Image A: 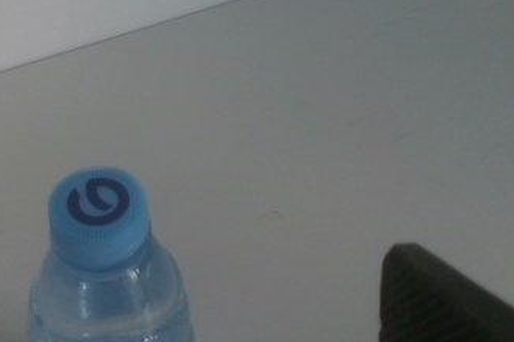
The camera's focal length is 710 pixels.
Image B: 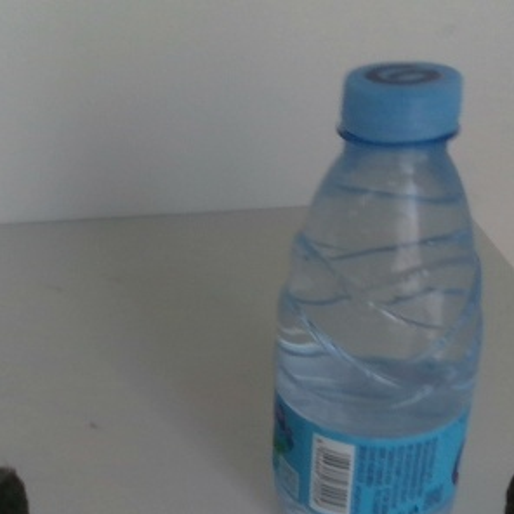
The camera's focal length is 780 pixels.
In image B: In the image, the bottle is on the right.
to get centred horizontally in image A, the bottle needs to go right.
